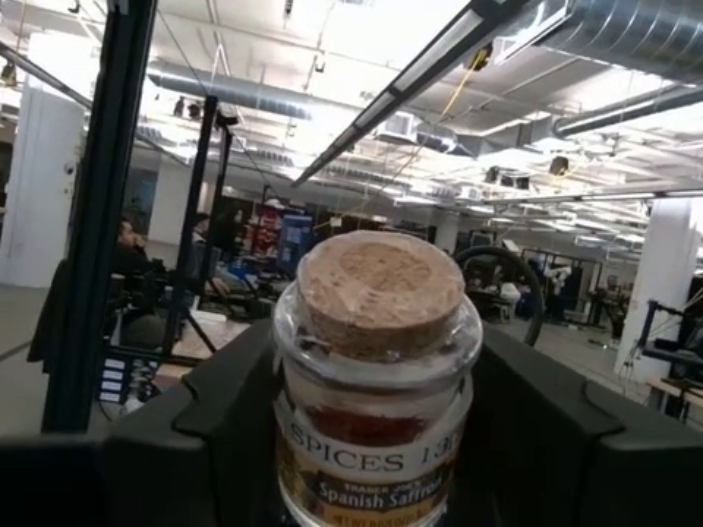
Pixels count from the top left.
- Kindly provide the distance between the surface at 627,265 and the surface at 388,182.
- Around 3.13 metres, point to point.
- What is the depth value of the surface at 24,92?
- I'd say 4.68 metres.
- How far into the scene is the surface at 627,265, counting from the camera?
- About 6.00 metres from the camera.
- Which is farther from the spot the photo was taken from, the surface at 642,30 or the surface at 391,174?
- The farther one is the surface at 391,174.
